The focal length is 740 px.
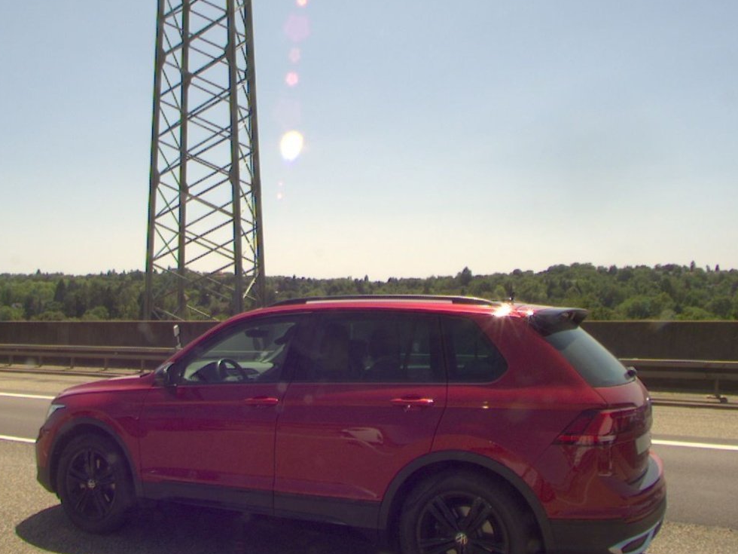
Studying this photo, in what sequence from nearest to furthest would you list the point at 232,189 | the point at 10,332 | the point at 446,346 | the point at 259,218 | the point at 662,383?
the point at 446,346, the point at 662,383, the point at 10,332, the point at 232,189, the point at 259,218

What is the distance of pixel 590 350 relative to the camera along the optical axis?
4219 mm

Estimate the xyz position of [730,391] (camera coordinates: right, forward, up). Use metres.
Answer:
(6.56, 14.72, -2.06)

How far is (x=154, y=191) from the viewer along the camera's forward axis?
46765 mm

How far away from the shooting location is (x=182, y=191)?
2052 inches

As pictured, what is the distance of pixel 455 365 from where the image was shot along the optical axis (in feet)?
13.7

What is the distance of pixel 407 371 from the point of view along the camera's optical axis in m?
4.19

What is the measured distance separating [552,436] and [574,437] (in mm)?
102

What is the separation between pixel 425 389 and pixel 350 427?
0.47 m

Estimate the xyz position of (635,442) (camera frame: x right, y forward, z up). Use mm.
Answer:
(1330, 3967, -812)

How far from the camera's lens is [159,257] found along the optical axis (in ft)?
152

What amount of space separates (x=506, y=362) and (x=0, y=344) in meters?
20.9

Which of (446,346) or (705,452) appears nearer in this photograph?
(446,346)

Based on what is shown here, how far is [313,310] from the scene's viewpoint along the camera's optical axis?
15.2 ft

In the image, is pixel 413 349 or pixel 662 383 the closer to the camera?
pixel 413 349

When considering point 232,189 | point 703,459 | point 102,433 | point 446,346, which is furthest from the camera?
point 232,189

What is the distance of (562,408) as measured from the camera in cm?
390

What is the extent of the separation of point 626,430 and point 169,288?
48.5m

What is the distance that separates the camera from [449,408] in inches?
160

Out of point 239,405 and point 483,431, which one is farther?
point 239,405

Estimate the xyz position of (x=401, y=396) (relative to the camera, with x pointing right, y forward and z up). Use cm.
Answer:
(17, 417, -64)

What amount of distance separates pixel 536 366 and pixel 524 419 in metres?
0.28

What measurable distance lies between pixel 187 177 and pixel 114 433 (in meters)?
49.6
